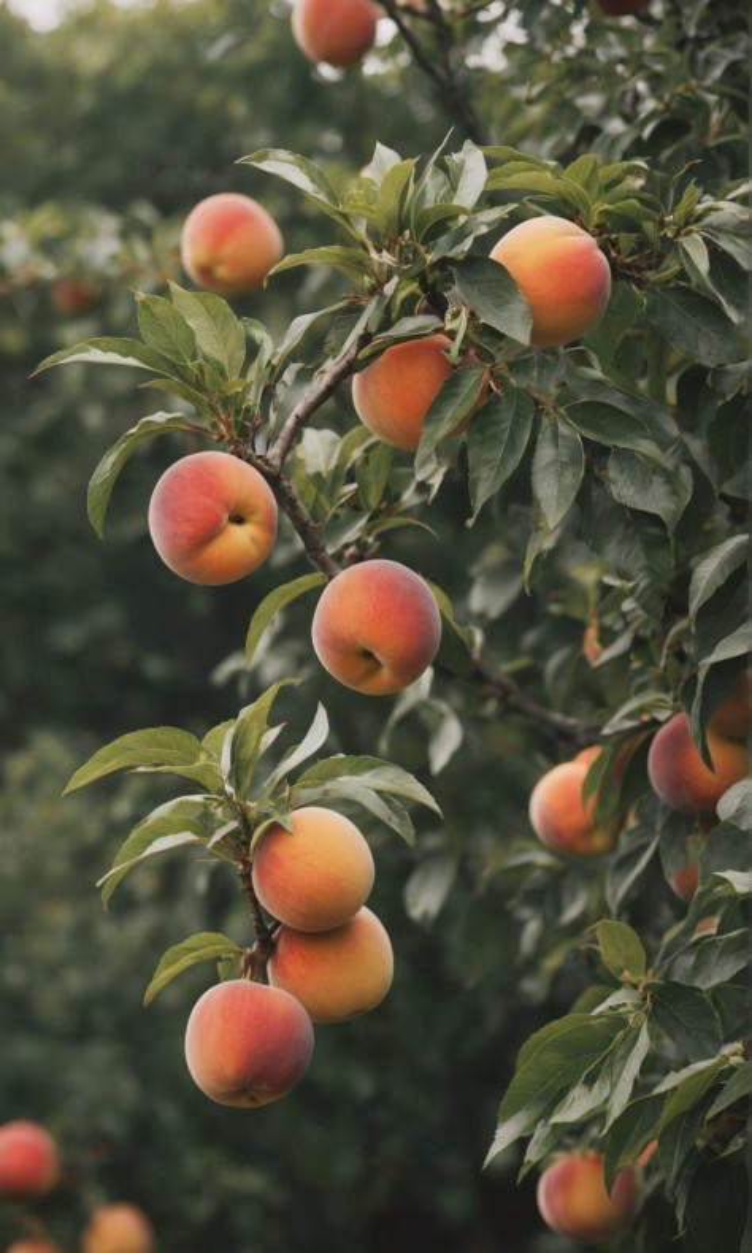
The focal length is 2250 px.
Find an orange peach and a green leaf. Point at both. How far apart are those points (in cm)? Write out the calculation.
Orange peach: pixel (376, 627), depth ≈ 120.8 cm
Green leaf: pixel (551, 1071), depth ≈ 115.0 cm
Offset in the image plane ≈ 24.4 cm
Depth offset = 120.8 − 115.0 = 5.8 cm
Distance = √(offset in the image plane² + depth offset²) = √(24.4² + 5.8²) = 25.1 cm
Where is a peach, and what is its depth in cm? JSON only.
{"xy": [213, 517], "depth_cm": 118.2}
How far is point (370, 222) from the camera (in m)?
1.173
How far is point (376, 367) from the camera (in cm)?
120.0
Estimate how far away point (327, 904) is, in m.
1.149
